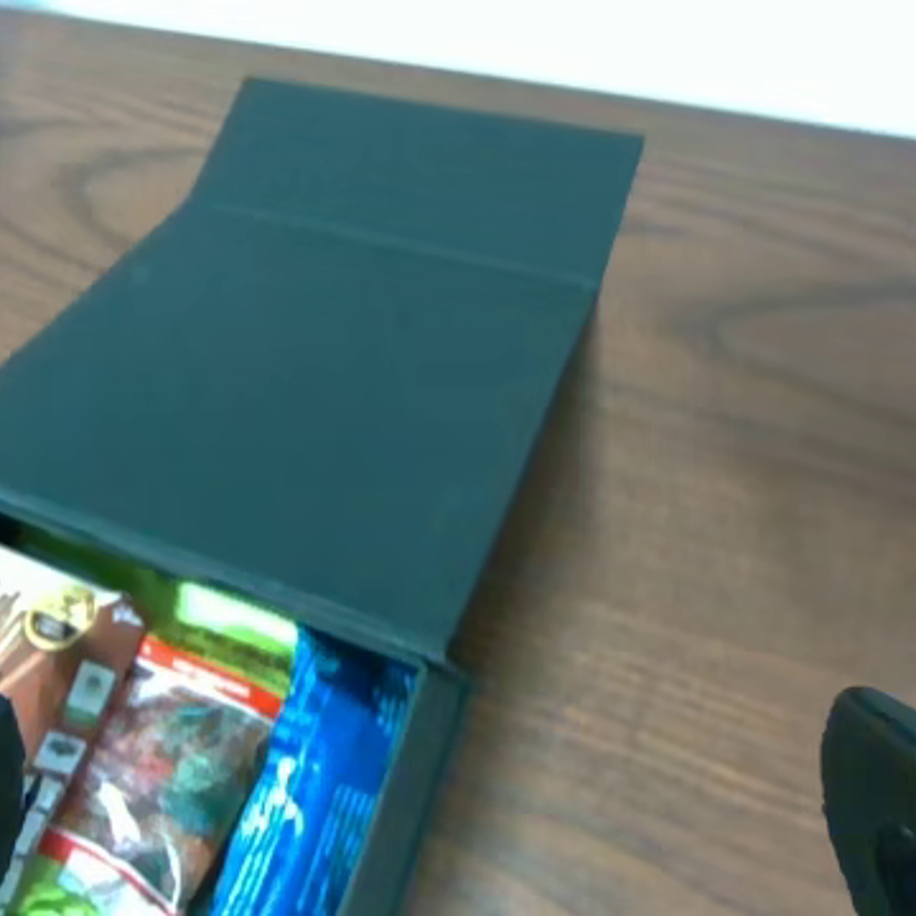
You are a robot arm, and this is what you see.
Depth to the box near <260, 421>, please. -> about 29.1 cm
Operator question: how far should I jog the arm left/right and up/down to center on the blue packet near <306, 815>? -> left 3.3 cm, down 14.0 cm
Compared with the jaws, is the box near <260, 421> on the left or the right? -> left
How far does the TCP still need to travel forward to reach the level of the blue packet near <306, 815>? -> about 11.6 cm
